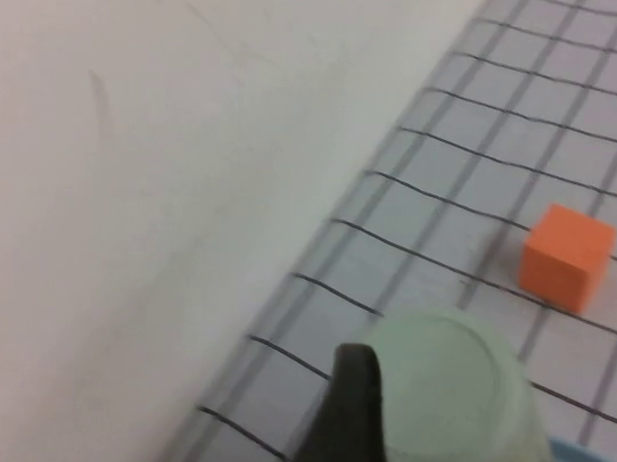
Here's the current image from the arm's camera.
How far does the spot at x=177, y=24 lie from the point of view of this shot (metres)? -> About 0.303m from the camera.
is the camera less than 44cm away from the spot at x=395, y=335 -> yes
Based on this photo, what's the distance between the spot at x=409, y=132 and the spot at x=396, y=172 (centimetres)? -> Close to 4.5cm.
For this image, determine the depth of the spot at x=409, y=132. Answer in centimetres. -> Estimated at 54.0cm.
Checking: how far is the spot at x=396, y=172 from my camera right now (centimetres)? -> Looks like 51.4cm.
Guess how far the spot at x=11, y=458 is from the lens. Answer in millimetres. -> Somewhere near 323mm.
